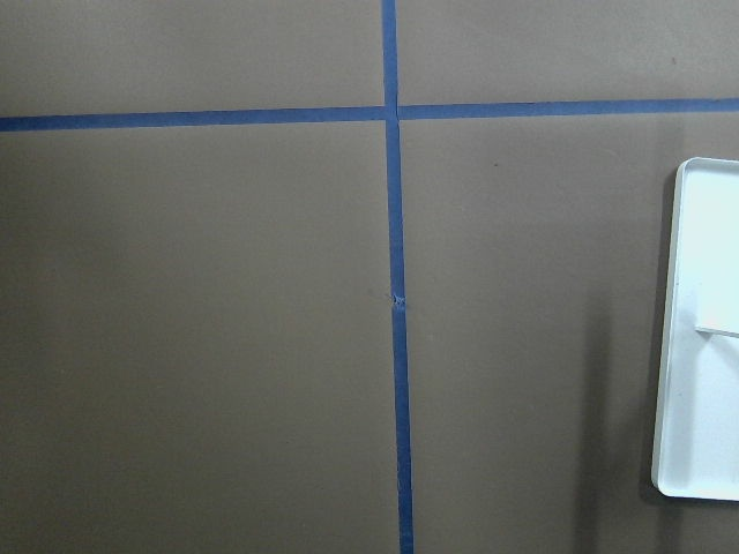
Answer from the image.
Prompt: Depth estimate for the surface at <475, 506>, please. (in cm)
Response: 38.3 cm, roughly.

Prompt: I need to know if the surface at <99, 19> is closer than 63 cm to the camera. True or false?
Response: True.

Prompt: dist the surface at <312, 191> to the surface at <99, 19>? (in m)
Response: Around 0.190 m, point to point.

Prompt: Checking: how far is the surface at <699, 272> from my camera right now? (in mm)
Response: Estimated at 384 mm.

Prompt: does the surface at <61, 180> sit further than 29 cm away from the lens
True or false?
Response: True.

